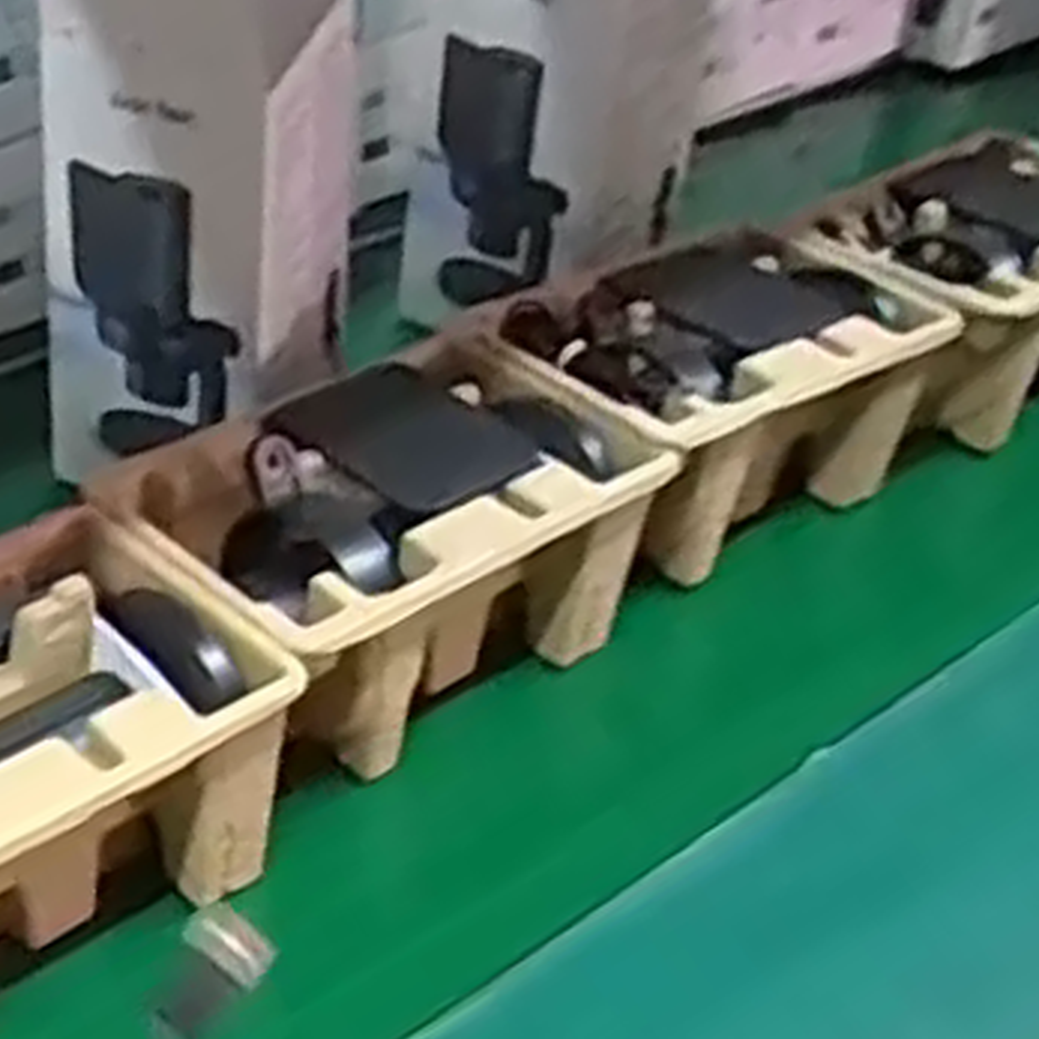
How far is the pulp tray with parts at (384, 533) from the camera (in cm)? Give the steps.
Opposite edges: (86, 495), (678, 457)
Actual size ≈ 26.4 cm
Apparent size = √((678 − 86)² + (495 − 457)²) = 593 px
Focal length ≈ 1700 px
Depth = focal length × actual size / apparent size = 1700 × 26.4 / 593 = 75.7 cm
